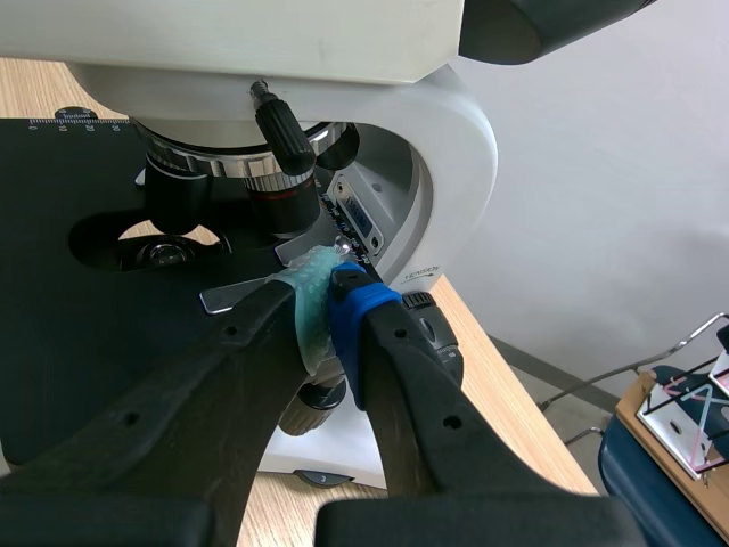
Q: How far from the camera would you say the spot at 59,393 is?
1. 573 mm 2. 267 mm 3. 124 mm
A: 3
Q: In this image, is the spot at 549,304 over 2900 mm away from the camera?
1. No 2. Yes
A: 1
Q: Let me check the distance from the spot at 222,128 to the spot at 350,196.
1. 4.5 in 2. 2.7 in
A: 1
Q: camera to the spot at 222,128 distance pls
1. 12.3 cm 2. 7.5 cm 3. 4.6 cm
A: 1
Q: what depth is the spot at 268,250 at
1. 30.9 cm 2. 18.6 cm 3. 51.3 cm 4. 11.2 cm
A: 2
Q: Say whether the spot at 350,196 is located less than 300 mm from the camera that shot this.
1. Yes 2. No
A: 1
